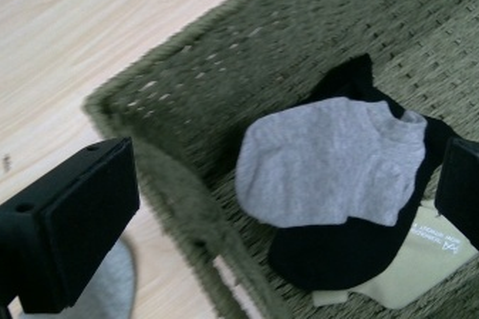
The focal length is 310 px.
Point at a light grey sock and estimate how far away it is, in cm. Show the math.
Location: (330, 158)
Opposite edges: (237, 163), (421, 160)
Size in the image = √((421 - 237)² + (163 - 160)²) = 184 px
True size ≈ 11.5 cm
Distance from the camera = focal length × true size / size in the image = 310 × 11.5 / 184 = 19.4 cm
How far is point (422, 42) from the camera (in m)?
0.251
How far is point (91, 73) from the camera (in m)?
0.269
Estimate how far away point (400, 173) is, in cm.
18.9
